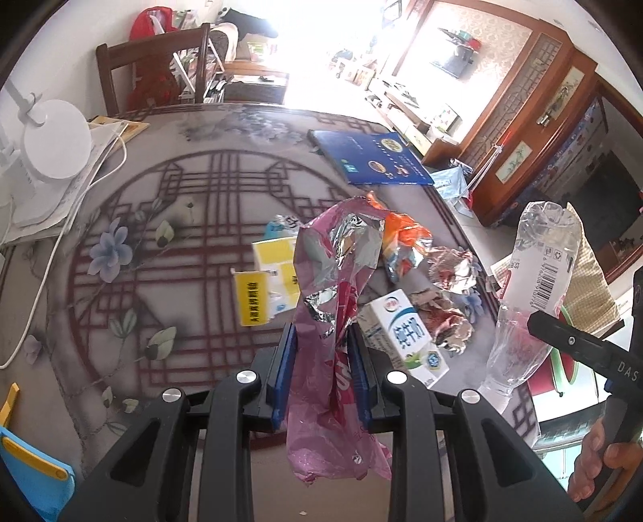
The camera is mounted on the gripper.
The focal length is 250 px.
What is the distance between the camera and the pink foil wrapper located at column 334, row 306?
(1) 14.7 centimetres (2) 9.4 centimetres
(2)
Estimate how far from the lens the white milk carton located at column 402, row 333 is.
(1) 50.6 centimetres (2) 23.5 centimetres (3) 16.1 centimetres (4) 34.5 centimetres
(2)
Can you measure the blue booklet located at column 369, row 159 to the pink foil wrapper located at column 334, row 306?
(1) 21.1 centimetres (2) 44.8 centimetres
(2)
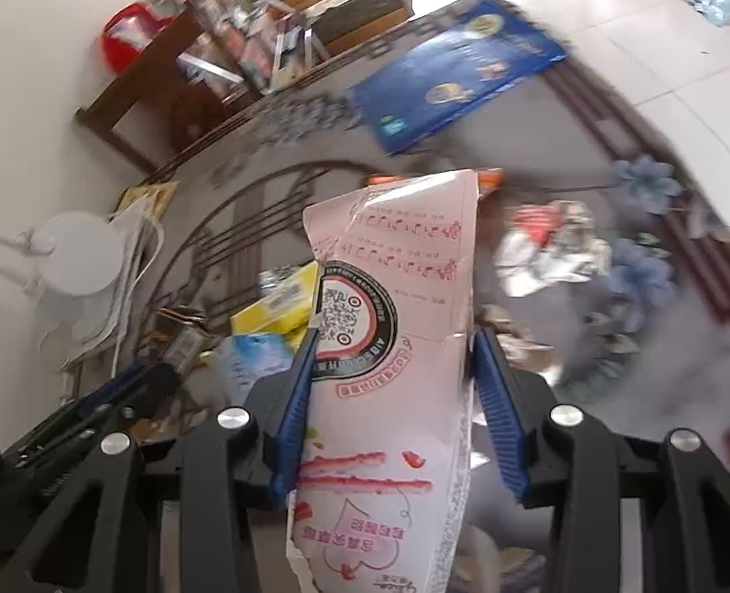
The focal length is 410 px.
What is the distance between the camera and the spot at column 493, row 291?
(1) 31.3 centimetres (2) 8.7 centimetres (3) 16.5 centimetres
(1)
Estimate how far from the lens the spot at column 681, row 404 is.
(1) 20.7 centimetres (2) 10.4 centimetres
(1)
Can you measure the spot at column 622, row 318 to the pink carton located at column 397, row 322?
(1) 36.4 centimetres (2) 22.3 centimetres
(2)
